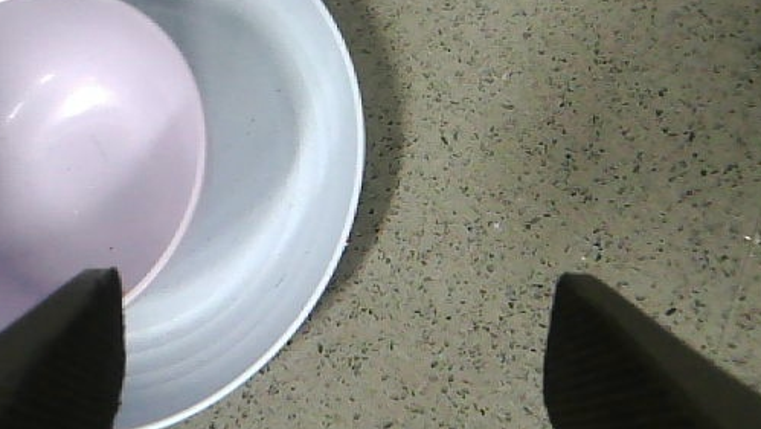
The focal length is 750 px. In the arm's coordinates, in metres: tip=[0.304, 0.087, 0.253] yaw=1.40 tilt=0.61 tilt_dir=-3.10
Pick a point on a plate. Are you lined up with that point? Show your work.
Plate: pixel (247, 272)
Going straight down, the gripper lands at: (402, 311)
Offset right in the image ≈ -0.062 m
Offset up in the image ≈ 0.014 m
Image right, in the arm's axes = (cos(yaw), sin(yaw)) = (cos(1.40), sin(1.40)) = (0.170, 0.985)
Image up, in the arm's axes = (-sin(yaw), cos(yaw)) = (-0.985, 0.170)
Move = offset right · image right + offset up · image up = -0.062 · (0.170, 0.985) + 0.014 · (-0.985, 0.170) = (-0.024, -0.059) m
New position = tip + move = (0.304, 0.087) + (-0.024, -0.059) = (0.280, 0.028) m
Distance to move = √((-0.024)² + (-0.059)²) = 0.064 m
Lined up (within 0.02 m)? 0.064 ≥ 0.02, so no
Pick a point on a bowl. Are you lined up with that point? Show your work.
Bowl: pixel (34, 147)
Going straight down, the gripper lands at: (402, 311)
Offset right in the image ≈ -0.160 m
Offset up in the image ≈ 0.066 m
Image right, in the arm's axes = (cos(yaw), sin(yaw)) = (cos(1.40), sin(1.40)) = (0.170, 0.985)
Image up, in the arm's axes = (-sin(yaw), cos(yaw)) = (-0.985, 0.170)
Move = offset right · image right + offset up · image up = -0.160 · (0.170, 0.985) + 0.066 · (-0.985, 0.170) = (-0.092, -0.146) m
New position = tip + move = (0.304, 0.087) + (-0.092, -0.146) = (0.212, -0.059) m
Distance to move = √((-0.092)² + (-0.146)²) = 0.173 m
Lined up (within 0.02 m)? 0.173 ≥ 0.02, so no
